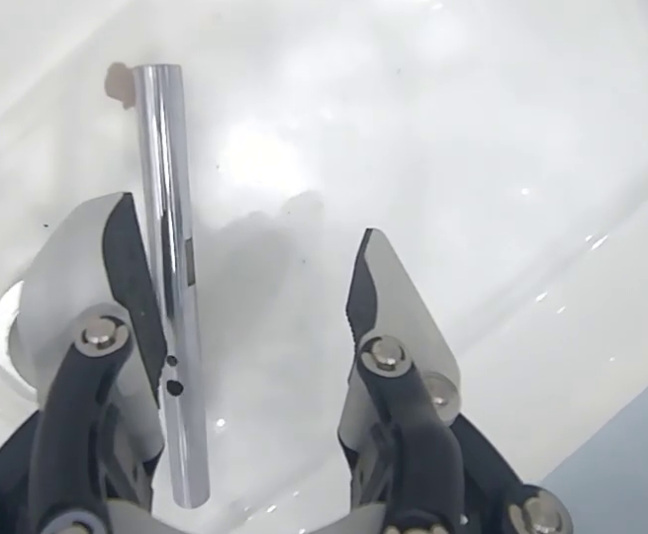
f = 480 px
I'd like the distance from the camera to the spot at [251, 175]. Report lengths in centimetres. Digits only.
16.0

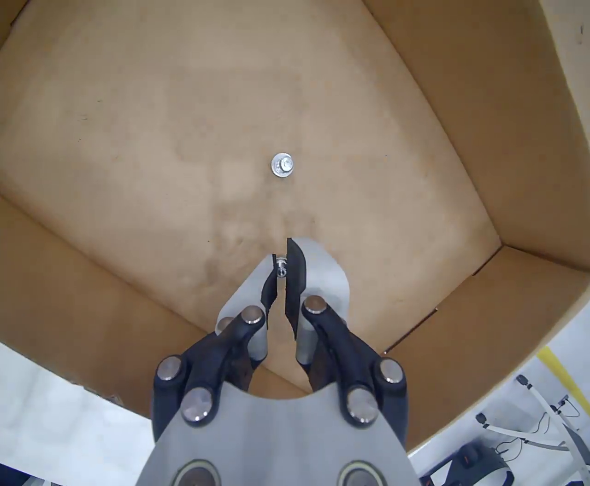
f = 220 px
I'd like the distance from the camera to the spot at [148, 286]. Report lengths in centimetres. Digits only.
14.2

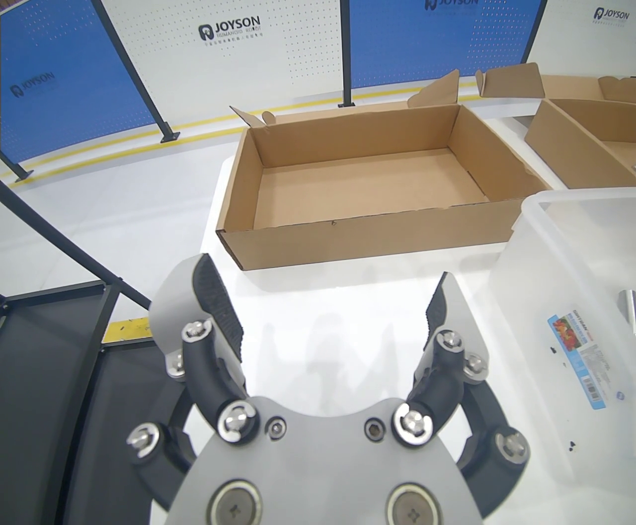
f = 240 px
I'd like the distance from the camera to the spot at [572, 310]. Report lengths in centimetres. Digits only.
13.8

